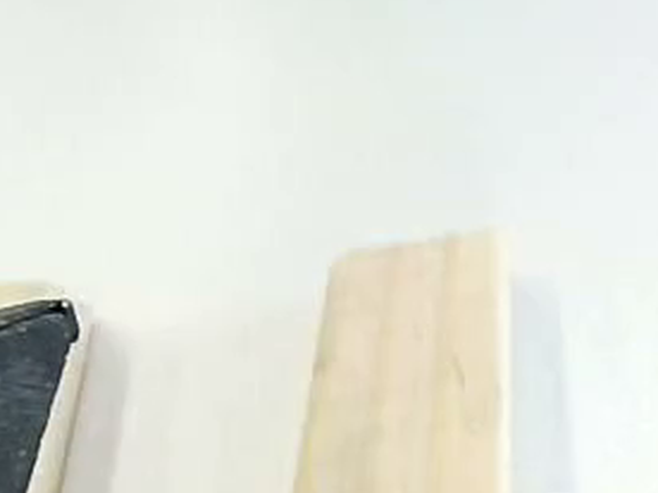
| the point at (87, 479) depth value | 6 inches. |
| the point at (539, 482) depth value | 5 inches. |
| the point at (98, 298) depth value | 7 inches. |
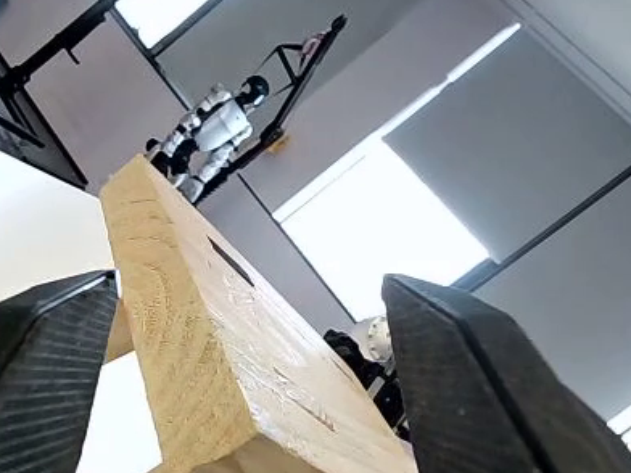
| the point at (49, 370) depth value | 3 inches. |
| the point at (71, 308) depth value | 3 inches. |
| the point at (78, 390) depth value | 3 inches. |
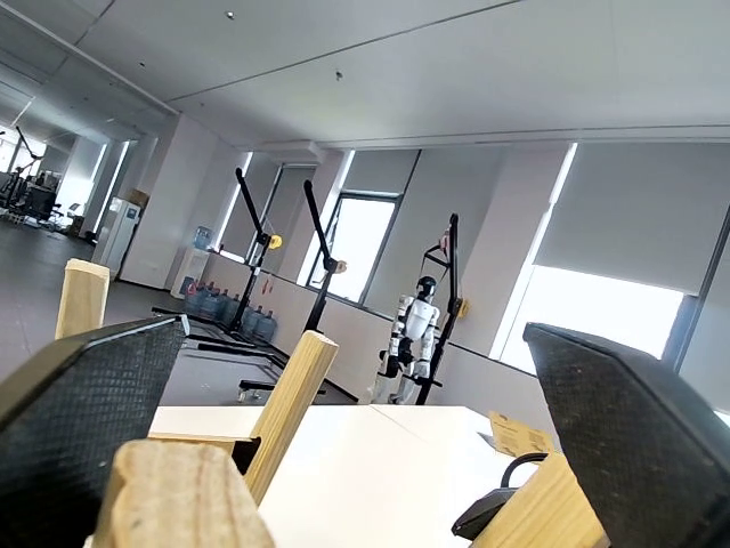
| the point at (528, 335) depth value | 4 inches. |
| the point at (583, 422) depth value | 3 inches. |
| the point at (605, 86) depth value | 74 inches. |
